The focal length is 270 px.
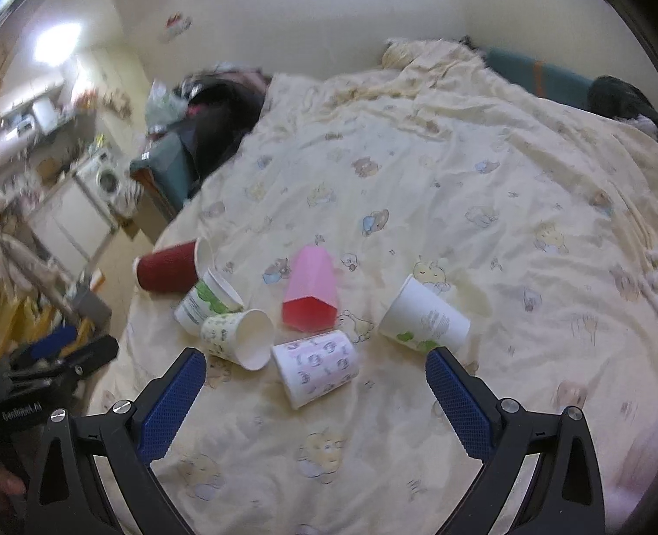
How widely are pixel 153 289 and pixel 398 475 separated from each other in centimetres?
42.3

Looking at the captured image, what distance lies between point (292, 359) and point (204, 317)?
163 mm

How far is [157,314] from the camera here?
0.367 metres

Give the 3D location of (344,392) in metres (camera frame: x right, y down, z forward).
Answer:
(0.017, 0.130, 0.259)

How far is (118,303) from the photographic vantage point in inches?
50.02

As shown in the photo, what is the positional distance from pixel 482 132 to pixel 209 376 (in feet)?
2.465

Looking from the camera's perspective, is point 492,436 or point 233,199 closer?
point 492,436

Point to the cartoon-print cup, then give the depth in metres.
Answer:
(318, 367), 0.227 metres

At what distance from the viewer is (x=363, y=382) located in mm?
262

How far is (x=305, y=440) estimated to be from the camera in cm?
22.4

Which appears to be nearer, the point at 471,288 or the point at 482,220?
the point at 471,288

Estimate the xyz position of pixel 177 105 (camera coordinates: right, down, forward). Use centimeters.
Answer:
(-69.4, -76.4, 93.5)

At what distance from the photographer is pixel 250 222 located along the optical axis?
496 millimetres

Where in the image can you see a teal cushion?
(539,77)

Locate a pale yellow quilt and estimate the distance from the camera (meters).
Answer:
(478, 193), 0.389 meters

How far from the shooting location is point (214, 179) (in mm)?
613

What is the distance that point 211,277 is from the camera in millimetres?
327

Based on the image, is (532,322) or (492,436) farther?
(532,322)

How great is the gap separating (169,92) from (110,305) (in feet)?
4.300

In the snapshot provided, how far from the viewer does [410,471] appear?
7.13 inches
